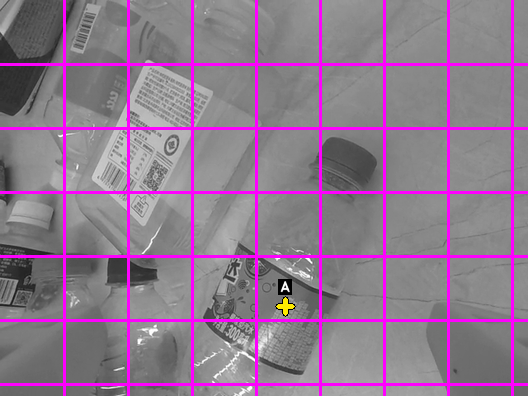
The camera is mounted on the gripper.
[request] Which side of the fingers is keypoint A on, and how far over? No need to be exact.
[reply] right: 9 mm
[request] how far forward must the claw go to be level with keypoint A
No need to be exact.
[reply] 41 mm
